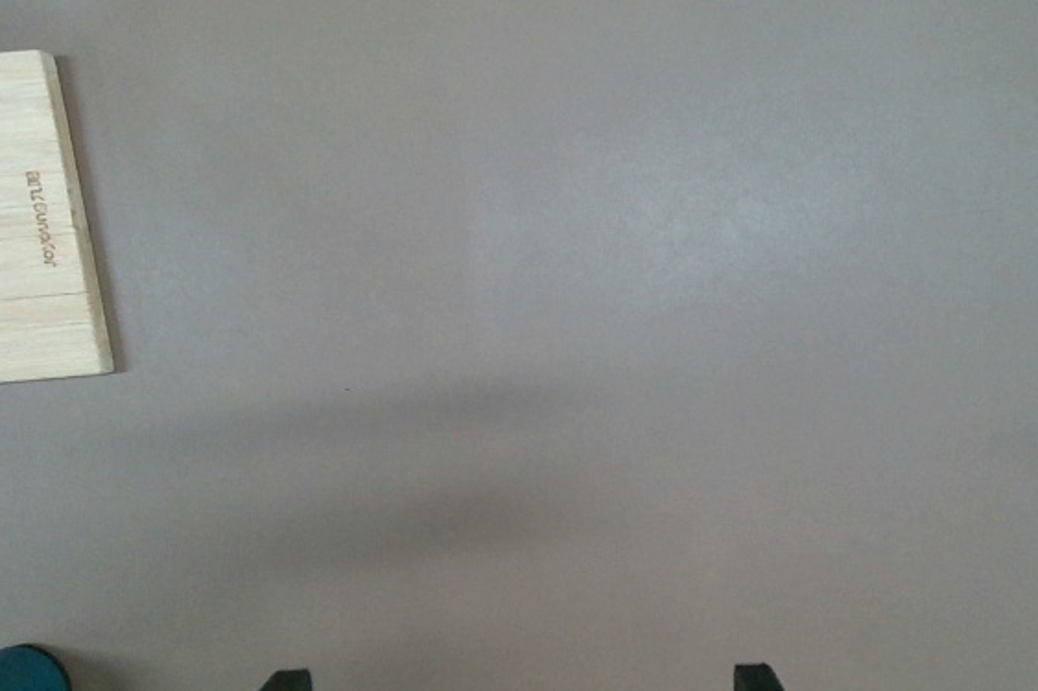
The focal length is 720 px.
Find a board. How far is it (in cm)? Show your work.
Pixel: (43, 327)
Edge pixels: (46, 56), (46, 378)
Apparent size = 378 - 56 = 322 px
True size ≈ 23.6 cm
Depth = focal length * true size / apparent size = 720 * 23.6 / 322 = 52.8 cm
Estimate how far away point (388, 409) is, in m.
0.57
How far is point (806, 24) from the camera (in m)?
0.51
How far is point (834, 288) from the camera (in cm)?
54.8
